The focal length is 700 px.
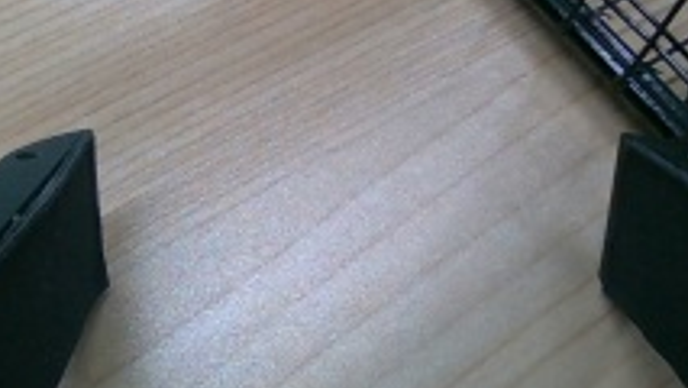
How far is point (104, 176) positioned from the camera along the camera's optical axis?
0.110 m

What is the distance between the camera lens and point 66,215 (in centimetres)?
7.6

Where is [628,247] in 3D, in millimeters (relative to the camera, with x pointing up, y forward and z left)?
(-6, 91, -35)

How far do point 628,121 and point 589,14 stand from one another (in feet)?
0.065

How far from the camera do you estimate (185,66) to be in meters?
0.119

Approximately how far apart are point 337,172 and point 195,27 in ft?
0.124

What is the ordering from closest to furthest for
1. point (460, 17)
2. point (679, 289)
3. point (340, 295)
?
point (679, 289)
point (340, 295)
point (460, 17)

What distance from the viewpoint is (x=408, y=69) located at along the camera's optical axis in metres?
0.121

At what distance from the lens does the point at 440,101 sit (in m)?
0.119

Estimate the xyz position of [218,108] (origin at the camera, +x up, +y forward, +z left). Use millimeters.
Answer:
(14, 116, 21)

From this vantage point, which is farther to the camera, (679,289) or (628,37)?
(628,37)

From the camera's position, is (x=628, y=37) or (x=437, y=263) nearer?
(x=437, y=263)

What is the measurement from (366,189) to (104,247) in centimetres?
4.1

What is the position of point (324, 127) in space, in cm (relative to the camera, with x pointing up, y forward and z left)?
(1.1, 11.6, 0.3)

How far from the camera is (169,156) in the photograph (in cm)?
11.2

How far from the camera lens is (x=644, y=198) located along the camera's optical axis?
3.47 inches

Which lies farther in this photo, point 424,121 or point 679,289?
point 424,121

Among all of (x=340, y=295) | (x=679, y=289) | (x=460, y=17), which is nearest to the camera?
(x=679, y=289)

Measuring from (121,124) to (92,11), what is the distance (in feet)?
0.082

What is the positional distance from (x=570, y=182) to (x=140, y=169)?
0.068 m

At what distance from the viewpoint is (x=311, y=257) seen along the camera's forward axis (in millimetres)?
107

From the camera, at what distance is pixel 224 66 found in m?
0.119
